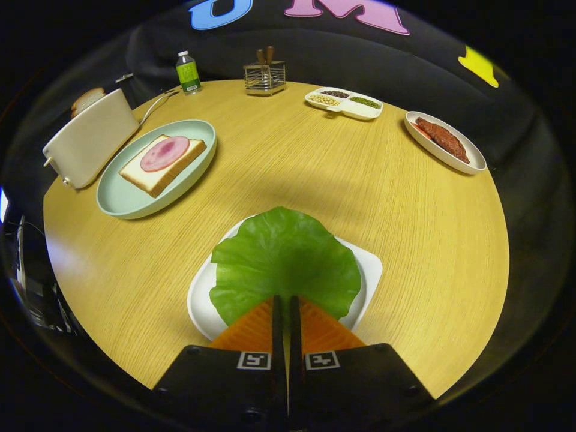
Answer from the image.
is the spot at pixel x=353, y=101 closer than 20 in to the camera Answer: yes
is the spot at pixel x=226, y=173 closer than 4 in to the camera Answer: no
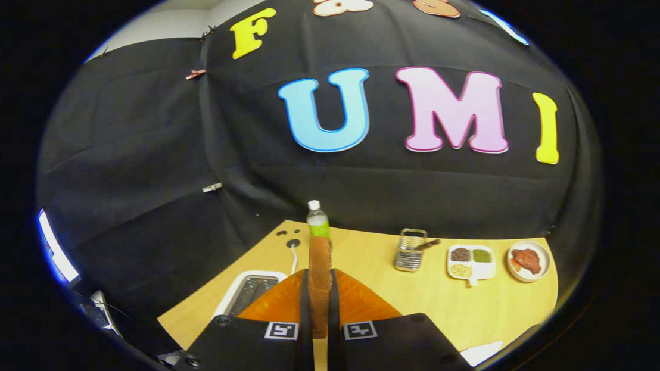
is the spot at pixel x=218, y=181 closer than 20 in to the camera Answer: no
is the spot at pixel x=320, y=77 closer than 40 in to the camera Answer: yes
